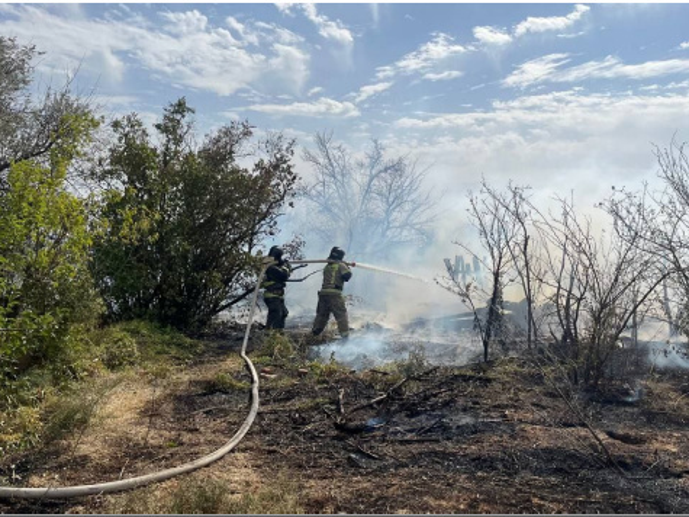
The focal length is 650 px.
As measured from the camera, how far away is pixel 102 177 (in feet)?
37.6

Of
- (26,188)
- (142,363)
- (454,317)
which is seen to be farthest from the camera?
(454,317)

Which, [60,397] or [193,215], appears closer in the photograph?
[60,397]

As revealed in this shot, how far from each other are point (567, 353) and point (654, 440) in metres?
2.61

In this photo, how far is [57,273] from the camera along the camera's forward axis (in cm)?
662

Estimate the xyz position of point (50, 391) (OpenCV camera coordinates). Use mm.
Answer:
(-2929, 1323, 6600)

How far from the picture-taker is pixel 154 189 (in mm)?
11350

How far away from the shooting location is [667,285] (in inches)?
303

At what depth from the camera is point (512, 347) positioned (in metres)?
9.01

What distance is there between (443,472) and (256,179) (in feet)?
28.4

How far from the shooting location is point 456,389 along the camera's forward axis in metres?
7.01

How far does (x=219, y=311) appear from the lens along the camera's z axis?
502 inches

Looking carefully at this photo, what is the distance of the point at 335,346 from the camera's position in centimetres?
1177

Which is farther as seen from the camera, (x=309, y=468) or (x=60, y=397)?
(x=60, y=397)

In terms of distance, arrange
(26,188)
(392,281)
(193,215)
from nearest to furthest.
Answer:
(26,188) → (193,215) → (392,281)

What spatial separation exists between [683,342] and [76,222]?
7624 millimetres

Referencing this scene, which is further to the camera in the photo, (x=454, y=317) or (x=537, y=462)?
(x=454, y=317)

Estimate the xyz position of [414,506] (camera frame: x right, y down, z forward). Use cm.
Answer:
(43, 151, 395)

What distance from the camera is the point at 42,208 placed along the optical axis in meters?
5.67

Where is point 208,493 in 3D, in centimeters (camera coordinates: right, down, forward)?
(-84, 145, 406)

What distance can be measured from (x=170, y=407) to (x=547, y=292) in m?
4.78

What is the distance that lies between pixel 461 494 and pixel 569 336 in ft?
13.7

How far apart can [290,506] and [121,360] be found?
17.7ft
